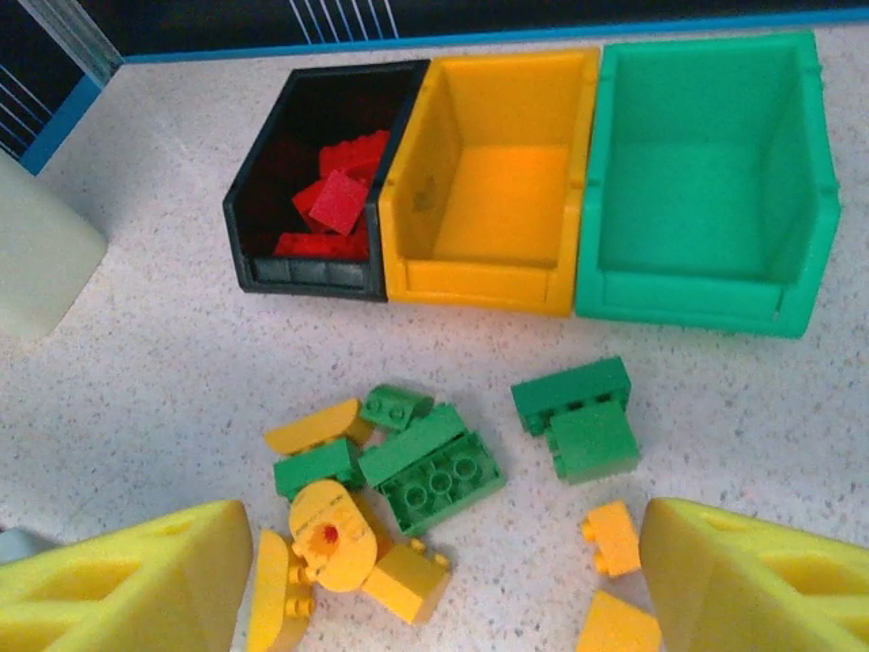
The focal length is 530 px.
**For someone behind the camera facing the same way, is the green bin at <686, 292> on their right-hand side?**
yes

**Which side of the frame should the arm head for if it wants to avoid the green bin at <686, 292>: right or left?**
left

